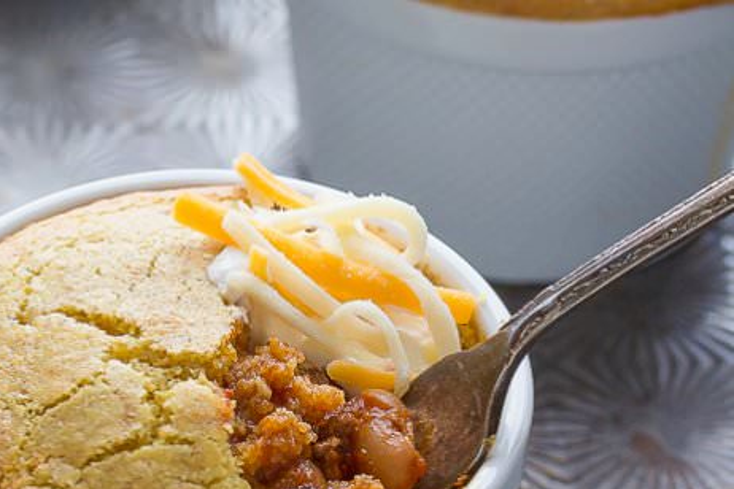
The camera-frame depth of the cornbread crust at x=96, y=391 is 36.1 centimeters.
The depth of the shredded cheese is 37.5 centimeters.
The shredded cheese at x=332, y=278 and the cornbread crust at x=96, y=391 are 4.4 centimeters apart.
